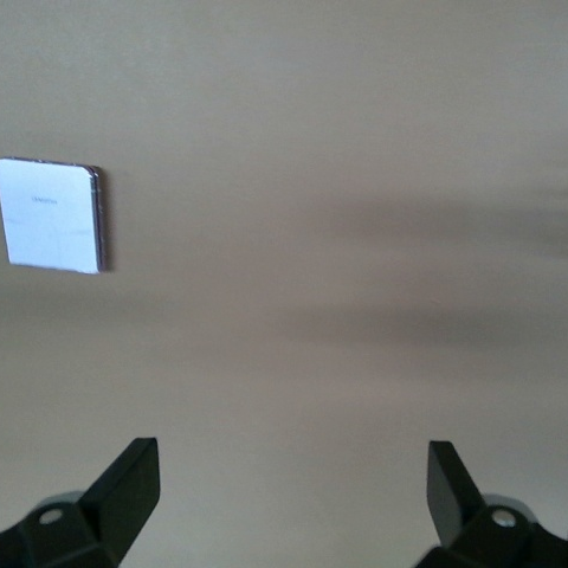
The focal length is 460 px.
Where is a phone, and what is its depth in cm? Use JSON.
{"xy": [51, 215], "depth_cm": 36.3}
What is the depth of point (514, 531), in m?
0.100
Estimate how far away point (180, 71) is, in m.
0.341
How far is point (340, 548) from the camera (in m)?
0.483
